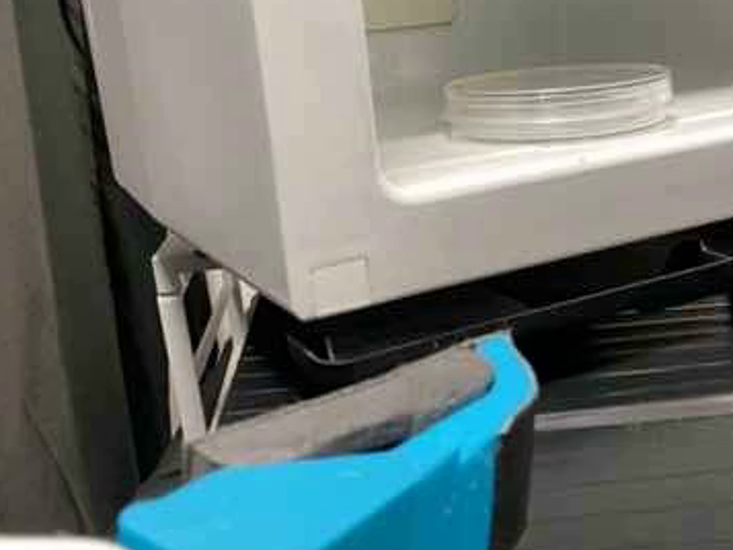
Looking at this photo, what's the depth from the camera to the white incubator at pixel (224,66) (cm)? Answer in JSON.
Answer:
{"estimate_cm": 29.5}
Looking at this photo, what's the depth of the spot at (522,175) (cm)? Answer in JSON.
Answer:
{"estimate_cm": 31.6}
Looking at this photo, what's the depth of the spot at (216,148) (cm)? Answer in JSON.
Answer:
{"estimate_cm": 32.3}
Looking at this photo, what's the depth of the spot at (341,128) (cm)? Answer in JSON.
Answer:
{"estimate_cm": 28.2}
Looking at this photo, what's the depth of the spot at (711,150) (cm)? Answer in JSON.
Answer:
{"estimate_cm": 35.1}
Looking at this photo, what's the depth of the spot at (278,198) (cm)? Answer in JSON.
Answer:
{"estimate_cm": 28.1}
